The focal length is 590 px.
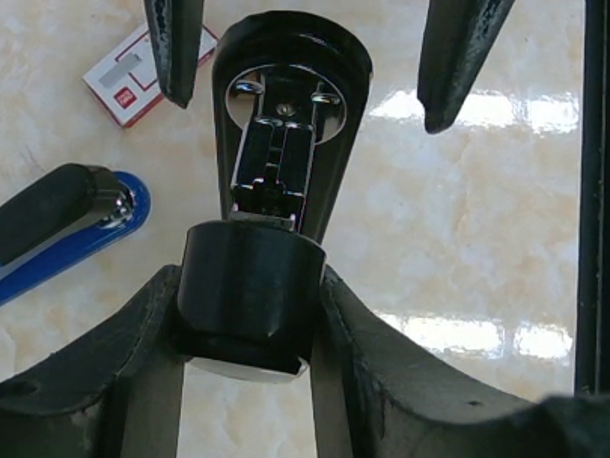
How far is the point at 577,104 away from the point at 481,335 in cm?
14.1

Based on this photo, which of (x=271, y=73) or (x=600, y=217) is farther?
(x=600, y=217)

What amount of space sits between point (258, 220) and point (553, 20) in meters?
0.30

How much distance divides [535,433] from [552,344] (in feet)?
1.06

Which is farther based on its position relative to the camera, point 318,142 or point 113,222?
point 113,222

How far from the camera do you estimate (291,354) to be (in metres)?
0.11

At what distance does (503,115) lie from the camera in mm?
343

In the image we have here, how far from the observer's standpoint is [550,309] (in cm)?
33.4

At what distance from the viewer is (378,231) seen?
0.33m

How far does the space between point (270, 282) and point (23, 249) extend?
20.7 centimetres

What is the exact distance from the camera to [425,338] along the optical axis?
13.00 inches

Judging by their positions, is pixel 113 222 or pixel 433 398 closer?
pixel 433 398

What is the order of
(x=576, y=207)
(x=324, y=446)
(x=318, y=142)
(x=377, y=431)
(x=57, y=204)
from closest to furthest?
(x=377, y=431), (x=324, y=446), (x=318, y=142), (x=57, y=204), (x=576, y=207)

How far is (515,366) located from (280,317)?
0.850 feet

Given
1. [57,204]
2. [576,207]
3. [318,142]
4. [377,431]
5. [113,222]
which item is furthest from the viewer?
[576,207]

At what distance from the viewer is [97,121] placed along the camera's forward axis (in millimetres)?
334

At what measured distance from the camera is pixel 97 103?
33.5 cm

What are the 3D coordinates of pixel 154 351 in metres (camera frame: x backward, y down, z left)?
(-0.095, 0.020, 0.025)

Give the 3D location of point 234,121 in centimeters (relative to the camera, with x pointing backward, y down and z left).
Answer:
(-14.1, -2.6, 1.7)

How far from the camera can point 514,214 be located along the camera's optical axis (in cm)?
33.8

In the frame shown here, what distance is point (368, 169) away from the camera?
0.34m

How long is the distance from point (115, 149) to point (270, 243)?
0.827 feet

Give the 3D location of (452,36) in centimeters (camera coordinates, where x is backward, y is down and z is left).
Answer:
(-10.4, -3.4, -2.6)
